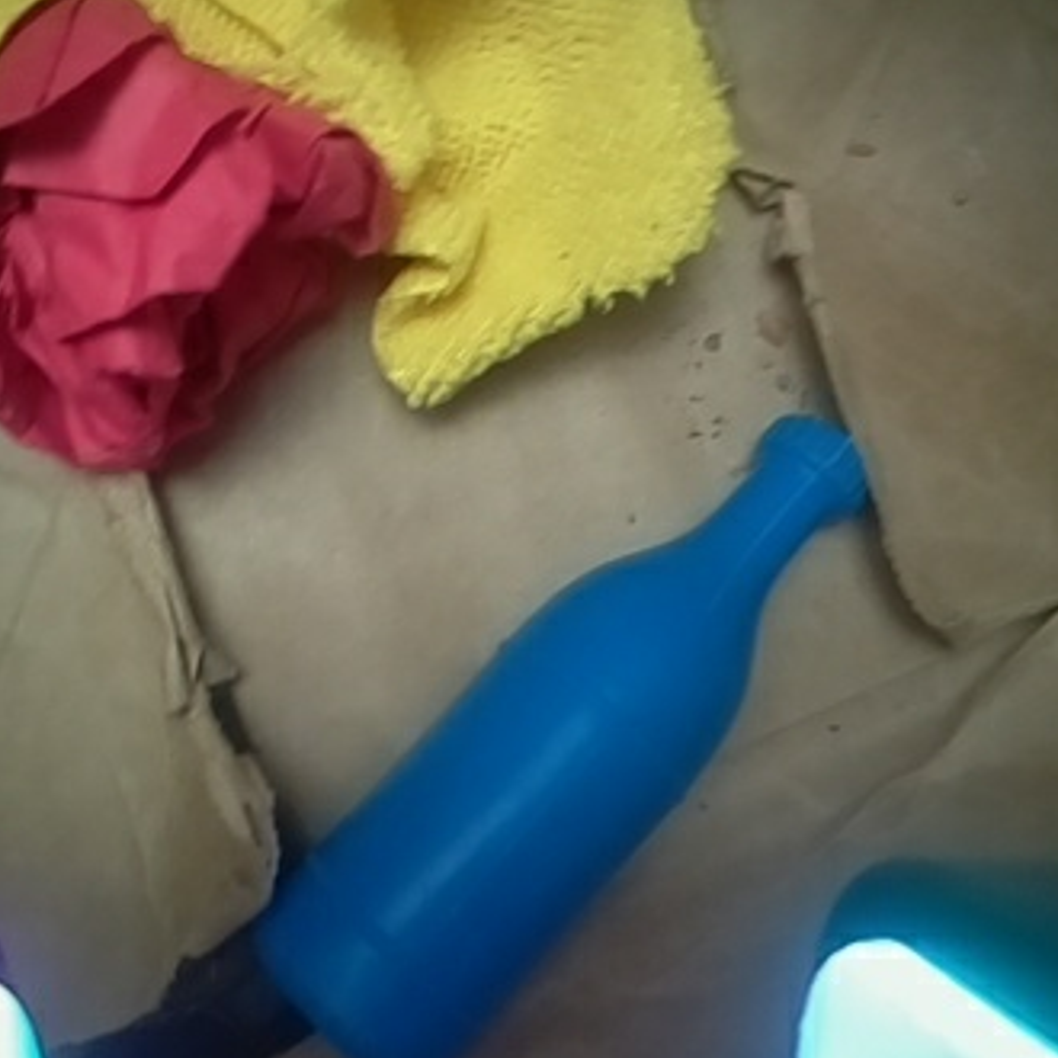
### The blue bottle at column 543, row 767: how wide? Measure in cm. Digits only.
3

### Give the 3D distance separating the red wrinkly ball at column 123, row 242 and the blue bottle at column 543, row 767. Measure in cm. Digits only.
8

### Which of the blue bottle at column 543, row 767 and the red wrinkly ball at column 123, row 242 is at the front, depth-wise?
red wrinkly ball

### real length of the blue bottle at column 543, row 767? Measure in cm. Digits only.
11

